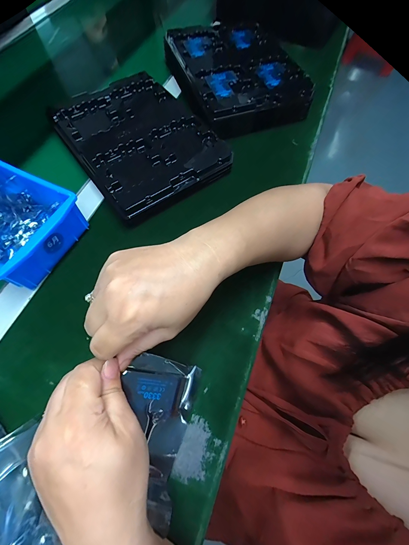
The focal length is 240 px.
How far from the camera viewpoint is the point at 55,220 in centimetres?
29.2

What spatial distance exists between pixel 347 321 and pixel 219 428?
0.578 feet

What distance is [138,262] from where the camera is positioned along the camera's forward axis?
0.562ft

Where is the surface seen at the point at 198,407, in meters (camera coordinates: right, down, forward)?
(-0.006, 0.152, 0.268)

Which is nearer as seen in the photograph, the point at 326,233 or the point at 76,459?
the point at 76,459

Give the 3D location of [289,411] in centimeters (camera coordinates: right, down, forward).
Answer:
(9.1, 14.9, 25.5)

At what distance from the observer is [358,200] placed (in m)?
0.254

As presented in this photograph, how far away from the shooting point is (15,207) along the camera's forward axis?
1.168ft

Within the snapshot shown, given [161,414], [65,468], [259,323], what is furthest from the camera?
[259,323]

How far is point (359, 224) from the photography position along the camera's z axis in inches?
9.55

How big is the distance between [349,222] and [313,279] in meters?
0.079

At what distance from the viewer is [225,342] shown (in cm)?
29.3

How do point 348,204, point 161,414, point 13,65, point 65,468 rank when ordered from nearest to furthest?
point 65,468
point 161,414
point 348,204
point 13,65

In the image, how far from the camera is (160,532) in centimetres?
18.7

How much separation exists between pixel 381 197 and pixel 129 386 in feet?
0.990

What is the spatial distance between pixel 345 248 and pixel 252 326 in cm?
13.9

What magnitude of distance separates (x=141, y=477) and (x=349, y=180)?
336mm

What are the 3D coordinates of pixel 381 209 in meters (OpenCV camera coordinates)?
(0.176, -0.063, 0.238)

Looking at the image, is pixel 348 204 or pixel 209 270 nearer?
pixel 209 270

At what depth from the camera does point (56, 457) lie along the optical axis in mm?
136

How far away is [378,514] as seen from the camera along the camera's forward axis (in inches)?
6.52

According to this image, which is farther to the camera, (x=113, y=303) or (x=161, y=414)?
(x=161, y=414)

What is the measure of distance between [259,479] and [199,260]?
0.229m
